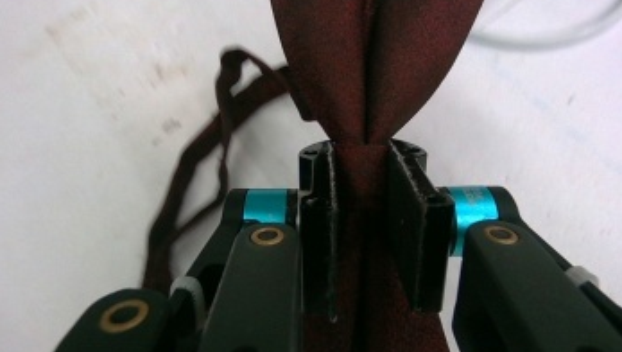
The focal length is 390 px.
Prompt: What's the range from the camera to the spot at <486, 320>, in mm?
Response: approx. 64 millimeters

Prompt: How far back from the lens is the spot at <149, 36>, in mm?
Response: approx. 215 millimeters

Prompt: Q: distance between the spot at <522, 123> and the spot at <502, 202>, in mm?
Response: approx. 118 millimeters

